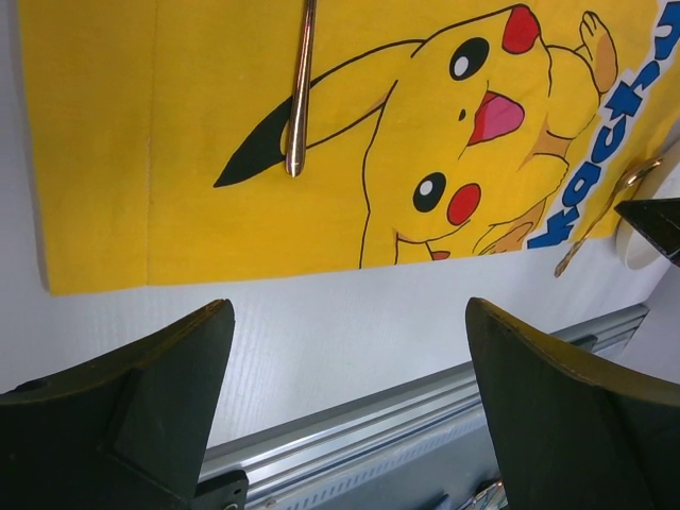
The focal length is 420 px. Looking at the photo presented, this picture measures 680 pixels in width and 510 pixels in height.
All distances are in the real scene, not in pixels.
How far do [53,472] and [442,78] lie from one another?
24.9 centimetres

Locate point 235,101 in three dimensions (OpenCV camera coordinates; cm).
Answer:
(-5.0, -7.0, 18.9)

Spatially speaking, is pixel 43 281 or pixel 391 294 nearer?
pixel 43 281

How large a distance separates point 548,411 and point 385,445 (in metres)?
0.424

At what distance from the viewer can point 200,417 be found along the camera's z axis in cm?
11.7

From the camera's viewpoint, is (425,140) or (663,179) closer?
(425,140)

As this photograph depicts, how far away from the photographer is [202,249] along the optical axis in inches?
8.63

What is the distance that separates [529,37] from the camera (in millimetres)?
263

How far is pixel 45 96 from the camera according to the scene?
0.495 feet

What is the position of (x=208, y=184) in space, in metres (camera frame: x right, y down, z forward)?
(-0.067, -0.035, 0.202)

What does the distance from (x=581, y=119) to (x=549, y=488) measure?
33.7cm

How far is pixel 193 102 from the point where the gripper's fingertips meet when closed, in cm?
11.3

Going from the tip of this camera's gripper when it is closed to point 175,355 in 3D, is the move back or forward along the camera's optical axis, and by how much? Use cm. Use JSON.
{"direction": "back", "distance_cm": 4.8}

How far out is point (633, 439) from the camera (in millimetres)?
60

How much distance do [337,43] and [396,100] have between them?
5.0 centimetres

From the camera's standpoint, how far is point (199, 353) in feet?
0.382

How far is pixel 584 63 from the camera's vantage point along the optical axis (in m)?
0.304

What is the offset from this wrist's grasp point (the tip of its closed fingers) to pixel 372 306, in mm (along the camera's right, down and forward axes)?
(20, 21, 177)

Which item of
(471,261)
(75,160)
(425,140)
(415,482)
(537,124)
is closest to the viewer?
(75,160)

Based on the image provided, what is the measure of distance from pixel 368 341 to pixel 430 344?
0.299 feet

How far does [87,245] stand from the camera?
0.187 metres

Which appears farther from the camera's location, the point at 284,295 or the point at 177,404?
the point at 284,295

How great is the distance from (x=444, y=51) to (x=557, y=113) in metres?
0.137

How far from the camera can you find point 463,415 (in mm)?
551

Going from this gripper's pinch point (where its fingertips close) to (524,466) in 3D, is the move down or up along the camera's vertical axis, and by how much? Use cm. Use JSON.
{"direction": "down", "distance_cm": 3.2}

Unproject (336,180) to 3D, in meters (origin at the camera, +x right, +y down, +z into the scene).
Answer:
(-0.005, -0.044, 0.242)

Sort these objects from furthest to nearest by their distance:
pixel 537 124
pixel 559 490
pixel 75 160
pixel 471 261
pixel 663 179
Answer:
pixel 663 179
pixel 471 261
pixel 537 124
pixel 75 160
pixel 559 490
